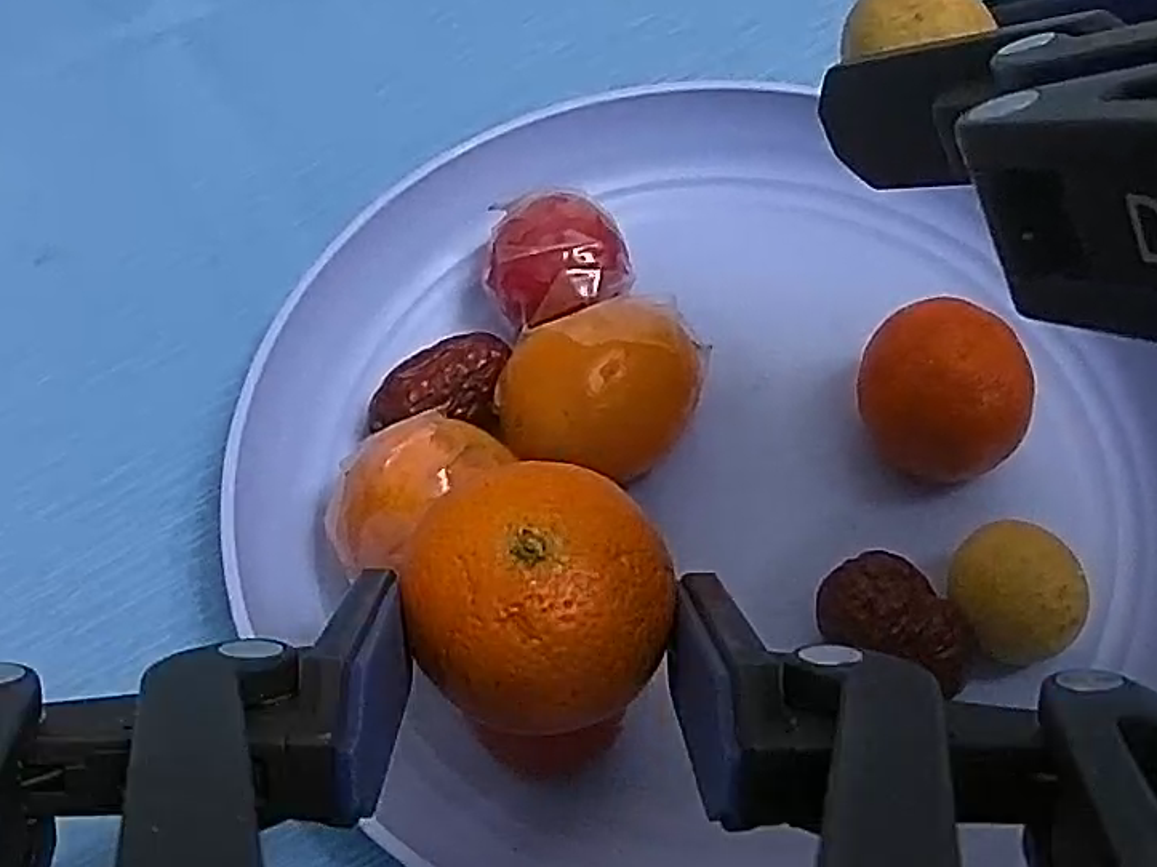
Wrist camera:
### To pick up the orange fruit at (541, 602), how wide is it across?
Somewhere near 3.3cm.

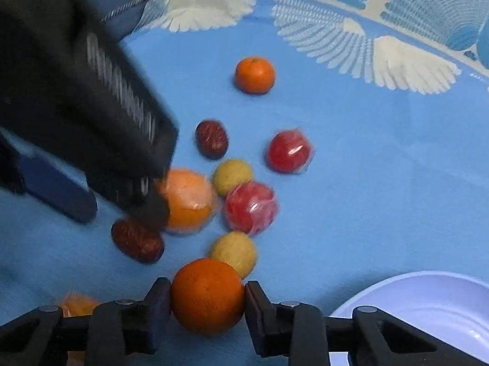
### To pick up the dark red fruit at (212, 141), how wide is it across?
Somewhere near 2.4cm.

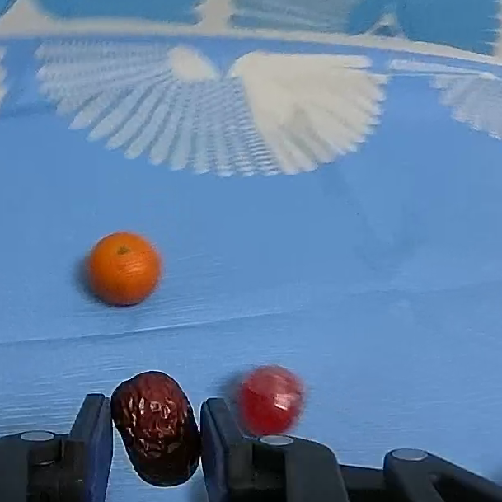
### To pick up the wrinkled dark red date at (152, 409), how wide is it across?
Somewhere near 1.8cm.

